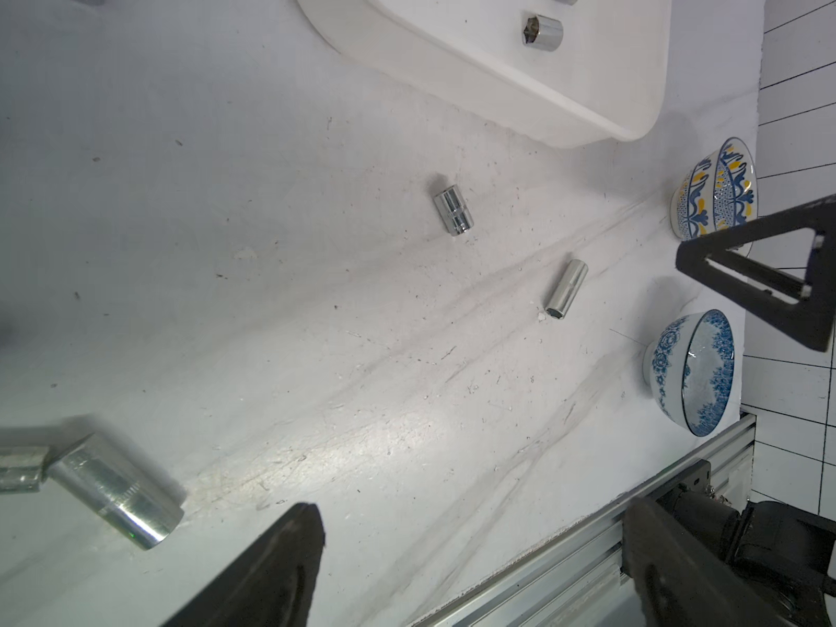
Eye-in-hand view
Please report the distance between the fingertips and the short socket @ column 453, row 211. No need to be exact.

172 mm

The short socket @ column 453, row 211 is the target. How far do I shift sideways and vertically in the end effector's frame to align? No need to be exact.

left: 2 mm / up: 40 mm

